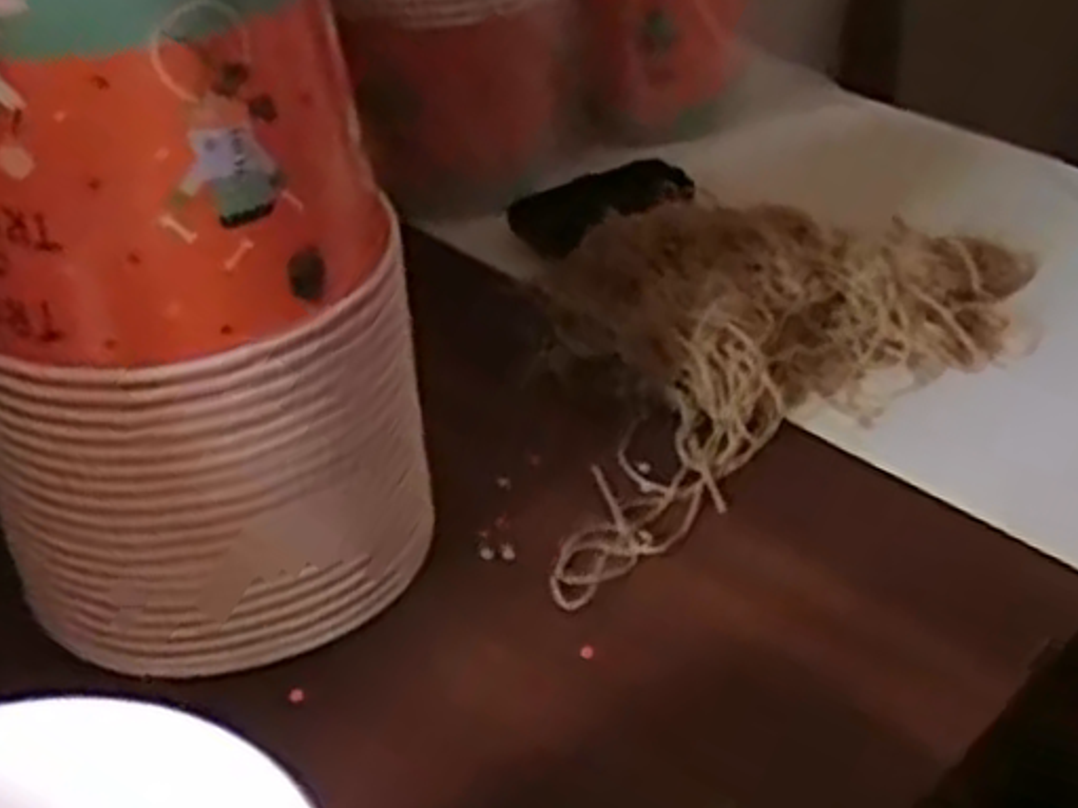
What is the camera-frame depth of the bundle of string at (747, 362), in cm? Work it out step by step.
Edge pixels: (555, 560), (1033, 273)
Real span across the line of sight ≈ 28.5 cm
Apparent span = sqrt((1033 - 555)^2 + (560 - 273)^2) = 558 px
Focal length ≈ 1370 px
Distance from the camera = focal length * real span / apparent span = 1370 * 28.5 / 558 = 70.0 cm
